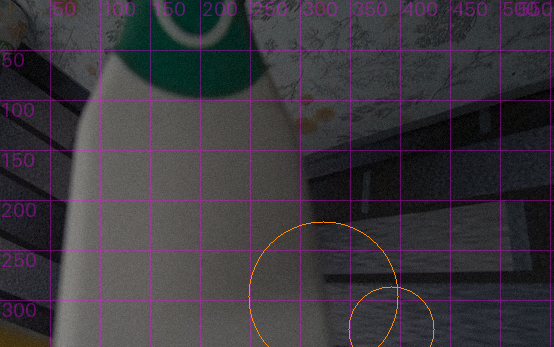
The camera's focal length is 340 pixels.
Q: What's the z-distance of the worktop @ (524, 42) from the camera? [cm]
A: 44.0
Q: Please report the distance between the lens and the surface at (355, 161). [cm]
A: 63.0
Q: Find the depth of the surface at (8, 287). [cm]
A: 46.5
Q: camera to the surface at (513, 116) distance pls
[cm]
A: 51.7
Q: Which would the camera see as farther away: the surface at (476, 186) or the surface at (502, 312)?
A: surface at (476, 186)
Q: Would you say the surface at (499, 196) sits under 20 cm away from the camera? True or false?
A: false
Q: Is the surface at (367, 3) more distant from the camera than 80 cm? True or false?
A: false
